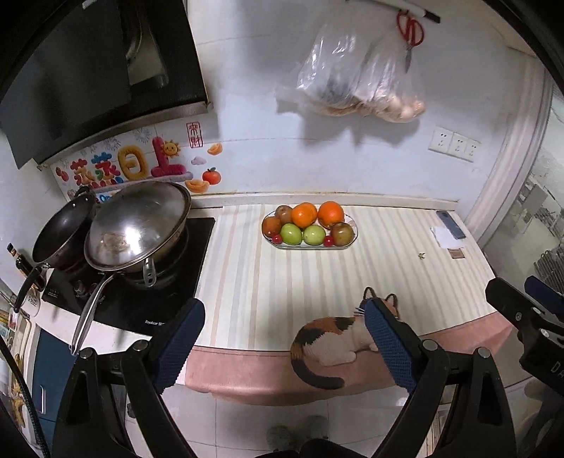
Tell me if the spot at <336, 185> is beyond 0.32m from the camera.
Yes.

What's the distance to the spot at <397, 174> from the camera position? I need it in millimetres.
647

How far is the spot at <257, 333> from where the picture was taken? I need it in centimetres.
43.1

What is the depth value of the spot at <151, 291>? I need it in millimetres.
479

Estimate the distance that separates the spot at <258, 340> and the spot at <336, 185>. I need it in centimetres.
52.5

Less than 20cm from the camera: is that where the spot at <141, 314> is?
No.

